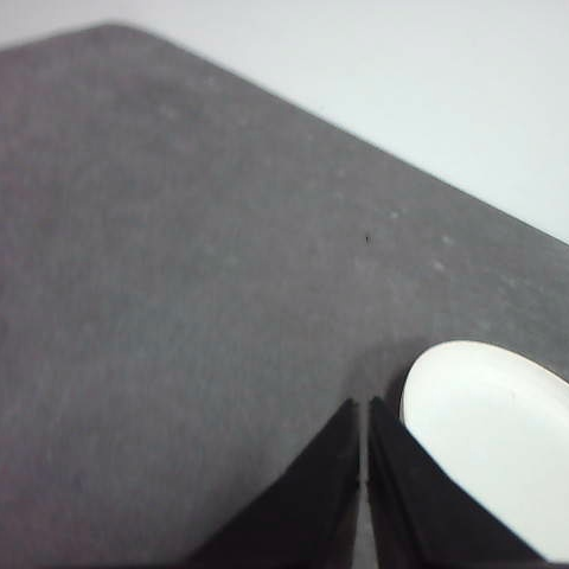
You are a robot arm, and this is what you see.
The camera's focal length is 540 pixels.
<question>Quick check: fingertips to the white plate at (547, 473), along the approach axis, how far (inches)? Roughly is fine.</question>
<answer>~7 in</answer>
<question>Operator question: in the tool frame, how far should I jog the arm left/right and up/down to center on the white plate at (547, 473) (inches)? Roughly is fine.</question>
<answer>4 in right, 6 in down</answer>
